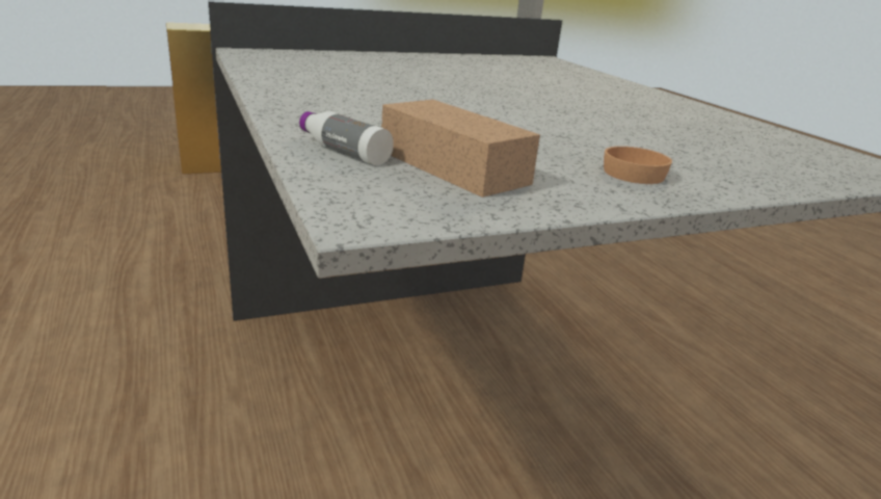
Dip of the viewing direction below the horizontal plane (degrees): 26
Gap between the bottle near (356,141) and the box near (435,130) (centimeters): 1.3
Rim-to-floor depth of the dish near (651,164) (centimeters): 2.3
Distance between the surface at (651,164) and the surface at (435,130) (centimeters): 33.4
